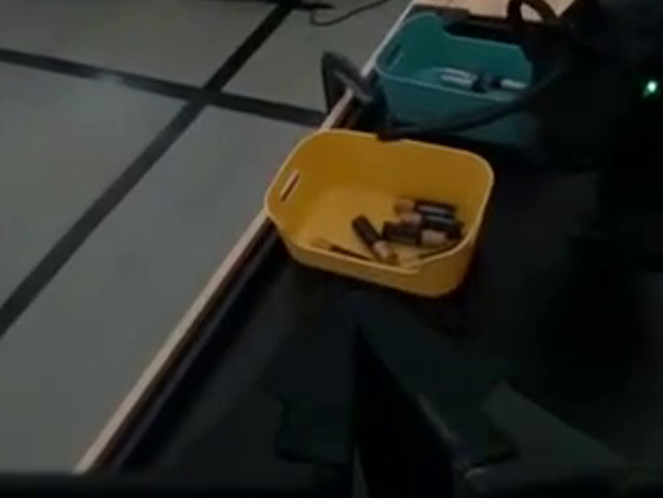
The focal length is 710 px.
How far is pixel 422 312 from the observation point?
19.96 inches

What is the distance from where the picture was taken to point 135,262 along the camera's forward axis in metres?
1.728

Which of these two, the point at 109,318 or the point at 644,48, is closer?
the point at 644,48

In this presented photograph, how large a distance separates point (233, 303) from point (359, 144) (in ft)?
0.516

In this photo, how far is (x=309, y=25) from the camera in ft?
7.608

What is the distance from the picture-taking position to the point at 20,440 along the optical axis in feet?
4.739

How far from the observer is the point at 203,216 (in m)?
1.796

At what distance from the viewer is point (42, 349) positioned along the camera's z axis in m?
1.590

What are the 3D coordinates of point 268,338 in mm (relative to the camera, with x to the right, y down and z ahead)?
(-46, 63, 511)

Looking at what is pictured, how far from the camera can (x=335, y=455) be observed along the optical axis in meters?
0.062

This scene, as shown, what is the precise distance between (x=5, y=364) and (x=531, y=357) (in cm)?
142.4

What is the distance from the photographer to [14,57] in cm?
247.9

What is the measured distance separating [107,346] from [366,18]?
4.464 feet

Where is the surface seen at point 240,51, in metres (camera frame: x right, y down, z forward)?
(-0.303, -0.653, 2.271)

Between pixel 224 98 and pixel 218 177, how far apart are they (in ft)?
1.125

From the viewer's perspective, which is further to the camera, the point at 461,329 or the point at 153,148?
the point at 153,148

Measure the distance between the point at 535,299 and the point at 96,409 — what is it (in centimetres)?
119.1

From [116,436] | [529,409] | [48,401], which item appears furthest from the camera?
[48,401]

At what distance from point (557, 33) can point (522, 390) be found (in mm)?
223

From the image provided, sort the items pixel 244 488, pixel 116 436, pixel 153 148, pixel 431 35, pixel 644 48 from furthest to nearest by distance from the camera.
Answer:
pixel 153 148
pixel 431 35
pixel 116 436
pixel 644 48
pixel 244 488

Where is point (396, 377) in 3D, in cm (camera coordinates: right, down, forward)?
(0.7, 1.4, 7.7)

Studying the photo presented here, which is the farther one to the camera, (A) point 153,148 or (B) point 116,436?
(A) point 153,148

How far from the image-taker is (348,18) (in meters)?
2.300
